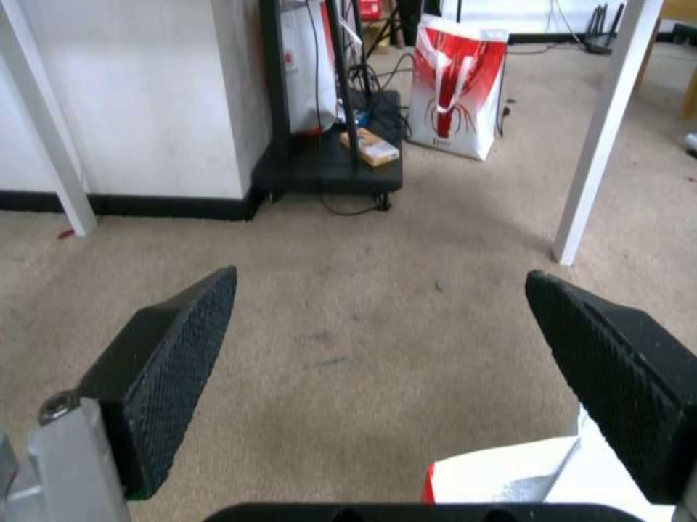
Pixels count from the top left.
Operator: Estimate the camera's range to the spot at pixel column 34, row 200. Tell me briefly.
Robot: The camera is separated from the spot at pixel column 34, row 200 by 39.0in.
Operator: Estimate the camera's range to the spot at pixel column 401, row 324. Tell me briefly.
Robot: The camera is separated from the spot at pixel column 401, row 324 by 27.2in.
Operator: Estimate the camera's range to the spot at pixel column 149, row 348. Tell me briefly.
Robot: The camera is separated from the spot at pixel column 149, row 348 by 2.9in.
